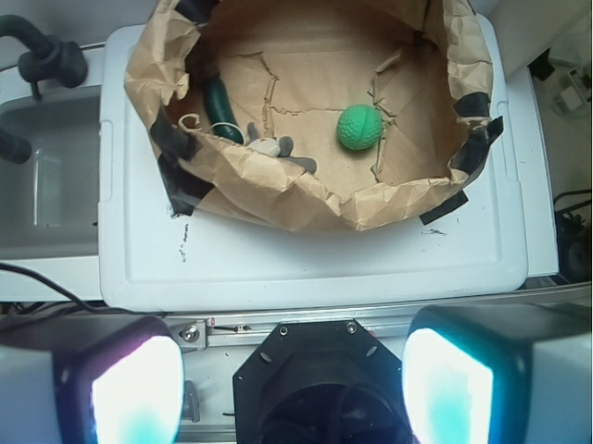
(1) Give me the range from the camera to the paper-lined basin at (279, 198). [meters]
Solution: The paper-lined basin at (279, 198) appears at a camera distance of 0.188 m.
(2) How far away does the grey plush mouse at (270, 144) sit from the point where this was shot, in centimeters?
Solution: The distance between the lens and the grey plush mouse at (270, 144) is 26.5 cm.
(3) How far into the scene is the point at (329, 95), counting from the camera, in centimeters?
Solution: From the lens, the point at (329, 95) is about 30.3 cm away.
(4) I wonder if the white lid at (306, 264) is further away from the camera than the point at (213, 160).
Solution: Yes.
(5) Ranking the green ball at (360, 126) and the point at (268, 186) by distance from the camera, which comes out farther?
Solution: Of the pair the green ball at (360, 126) and the point at (268, 186), the one farther out is the green ball at (360, 126).
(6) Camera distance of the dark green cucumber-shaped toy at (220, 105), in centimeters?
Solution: The camera sees the dark green cucumber-shaped toy at (220, 105) at a depth of 29.4 cm.
